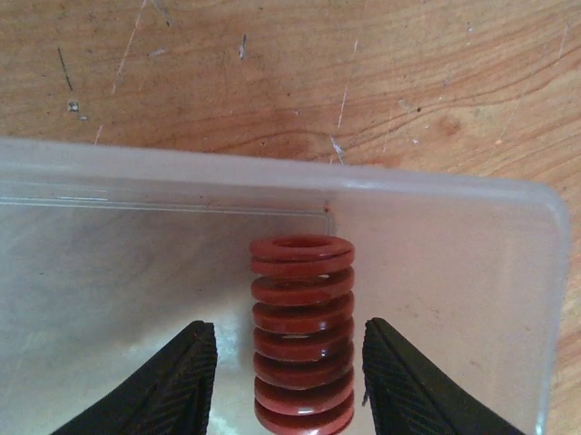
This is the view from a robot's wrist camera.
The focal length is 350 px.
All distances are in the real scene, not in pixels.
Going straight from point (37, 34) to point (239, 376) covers 0.12 meters.
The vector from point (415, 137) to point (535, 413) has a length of 0.14 meters.
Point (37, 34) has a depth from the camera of 0.09 meters.
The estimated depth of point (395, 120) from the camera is 0.13 meters.
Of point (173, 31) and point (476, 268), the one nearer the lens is point (173, 31).
